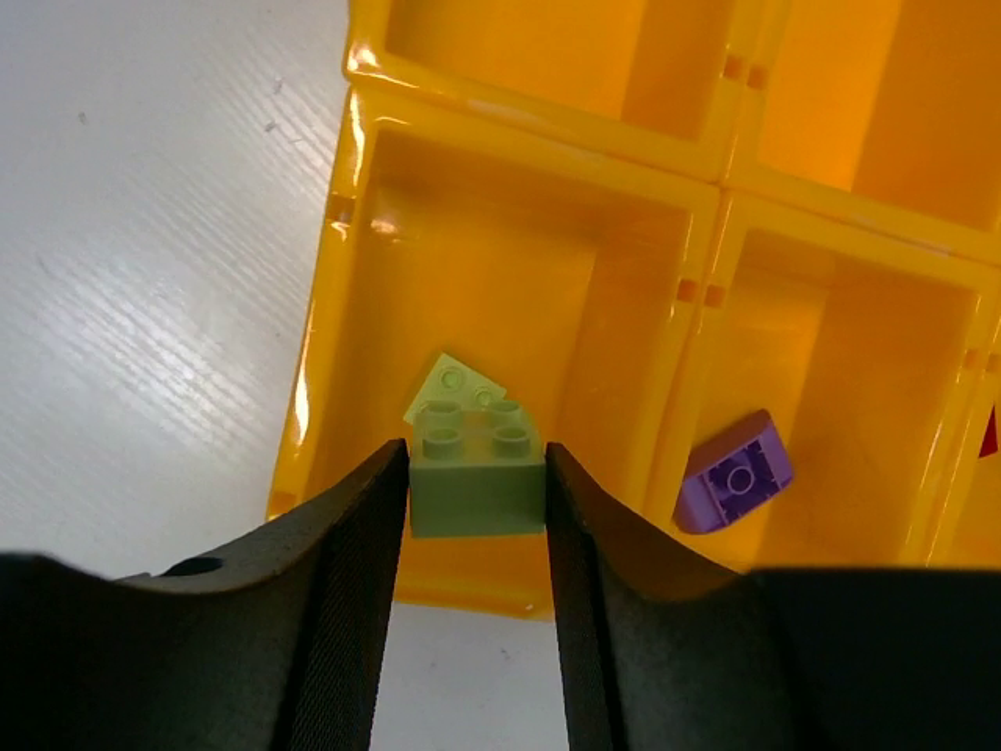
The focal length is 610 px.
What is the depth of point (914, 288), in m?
0.237
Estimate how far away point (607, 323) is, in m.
0.241
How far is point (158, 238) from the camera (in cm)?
23.6
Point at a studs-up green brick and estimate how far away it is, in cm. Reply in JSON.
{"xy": [477, 462], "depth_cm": 13.7}
